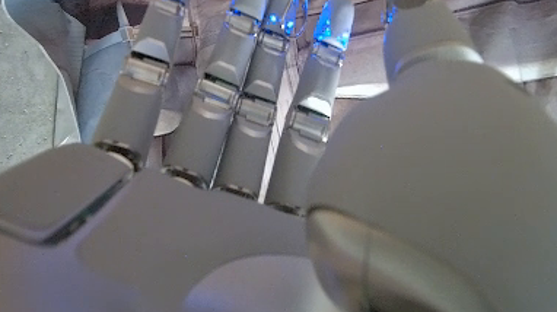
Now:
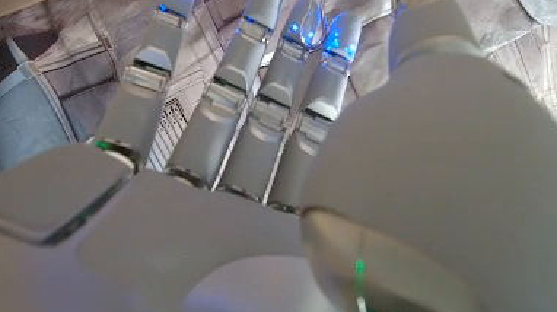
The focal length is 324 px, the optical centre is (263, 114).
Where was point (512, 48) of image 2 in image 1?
out of view
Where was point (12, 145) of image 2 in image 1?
[95, 93]
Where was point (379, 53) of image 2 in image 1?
hidden
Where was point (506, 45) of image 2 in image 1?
out of view
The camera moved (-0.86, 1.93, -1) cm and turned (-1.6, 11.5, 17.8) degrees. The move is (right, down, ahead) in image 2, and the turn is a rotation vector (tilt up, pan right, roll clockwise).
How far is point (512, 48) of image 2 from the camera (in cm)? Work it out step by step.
In image 1: out of view, so can't triangulate
Depth by eye ≈ 61.0 cm
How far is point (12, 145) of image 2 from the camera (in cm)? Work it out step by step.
In image 1: (95, 93)
Lens distortion: small
With the camera's turn undone = (95, 93) rotated by (1.6, -11.5, -17.8) degrees = (3, 151)
Disparity in x = 3 - 12 = -9 px, too small to triangulate
Depth by eye ≈ 60.7 cm
